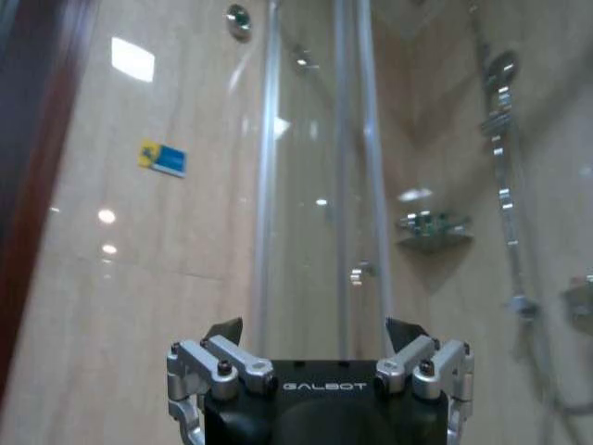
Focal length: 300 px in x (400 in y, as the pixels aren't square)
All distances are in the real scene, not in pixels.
* **est. distance the spot at (383,45) to the spot at (546,61):** 72.5cm
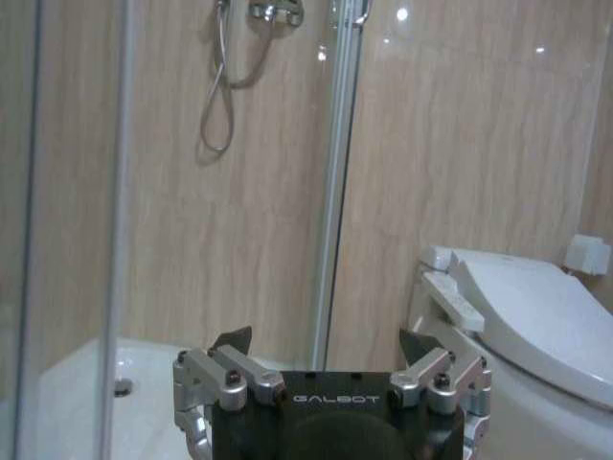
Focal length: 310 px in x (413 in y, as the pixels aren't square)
* **est. distance the spot at (502,416) to the spot at (361,356):** 58.8cm
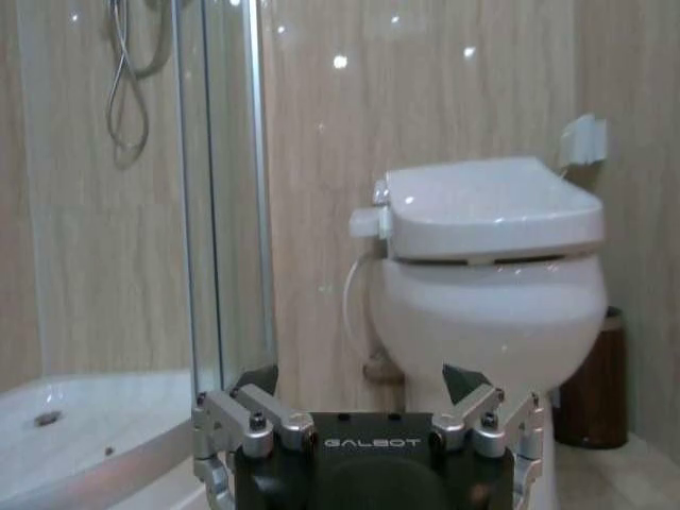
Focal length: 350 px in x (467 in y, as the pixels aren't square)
* **est. distance the spot at (598,104) to the spot at (327,137):** 86.5cm
